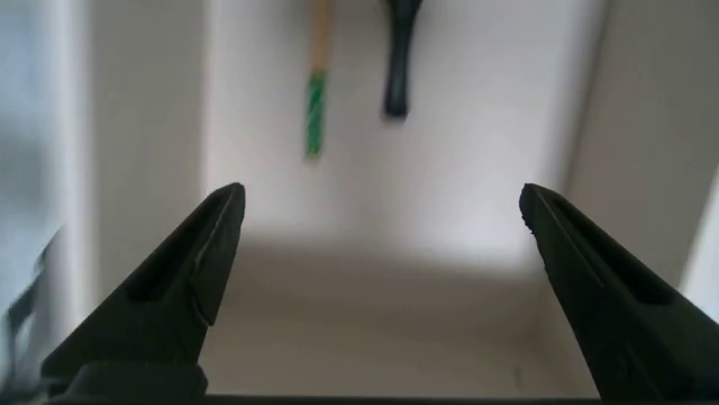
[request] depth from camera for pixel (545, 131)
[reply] 31.6 cm
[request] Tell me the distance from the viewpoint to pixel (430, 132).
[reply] 32.3 cm
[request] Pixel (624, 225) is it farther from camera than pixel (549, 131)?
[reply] no
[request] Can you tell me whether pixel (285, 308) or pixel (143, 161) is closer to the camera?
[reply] pixel (143, 161)
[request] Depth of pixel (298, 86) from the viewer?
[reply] 31.7 cm
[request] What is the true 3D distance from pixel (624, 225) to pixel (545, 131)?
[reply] 10.1 cm
